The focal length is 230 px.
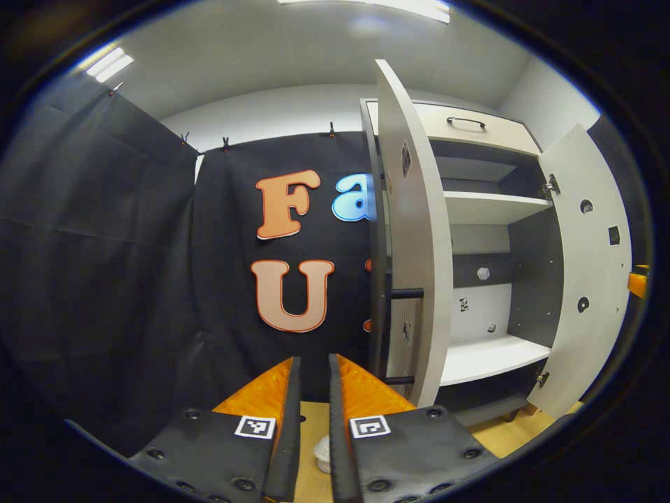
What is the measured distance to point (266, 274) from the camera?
65.1 cm

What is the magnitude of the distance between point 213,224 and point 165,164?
1.151ft

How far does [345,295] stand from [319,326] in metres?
0.135

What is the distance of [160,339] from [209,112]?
1521 mm

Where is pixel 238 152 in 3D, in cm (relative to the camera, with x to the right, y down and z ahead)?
(-35.2, -42.6, 70.5)

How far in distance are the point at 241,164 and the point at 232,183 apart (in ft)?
0.283

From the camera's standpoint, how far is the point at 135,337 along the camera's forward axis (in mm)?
442

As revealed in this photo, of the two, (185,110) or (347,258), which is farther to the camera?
(185,110)

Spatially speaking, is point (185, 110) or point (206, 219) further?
point (185, 110)

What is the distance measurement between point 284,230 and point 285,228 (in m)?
0.011

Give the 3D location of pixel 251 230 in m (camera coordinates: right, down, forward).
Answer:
(-0.261, -0.075, 0.664)

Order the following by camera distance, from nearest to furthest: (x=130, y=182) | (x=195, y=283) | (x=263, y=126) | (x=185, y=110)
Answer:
1. (x=130, y=182)
2. (x=195, y=283)
3. (x=263, y=126)
4. (x=185, y=110)

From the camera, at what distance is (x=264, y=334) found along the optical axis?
0.651 metres

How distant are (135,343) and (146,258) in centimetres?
32.9

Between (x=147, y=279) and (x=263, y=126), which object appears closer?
(x=147, y=279)

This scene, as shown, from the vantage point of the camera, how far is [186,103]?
1.077 meters

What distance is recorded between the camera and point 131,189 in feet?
1.517

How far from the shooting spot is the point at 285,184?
669 mm

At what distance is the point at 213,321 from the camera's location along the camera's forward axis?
0.670 meters

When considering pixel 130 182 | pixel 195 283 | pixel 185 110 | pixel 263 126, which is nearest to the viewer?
pixel 130 182

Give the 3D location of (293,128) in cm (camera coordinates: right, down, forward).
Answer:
(-17.5, -64.2, 87.2)

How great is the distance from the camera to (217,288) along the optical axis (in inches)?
26.61

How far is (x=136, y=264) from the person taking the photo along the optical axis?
49.3cm
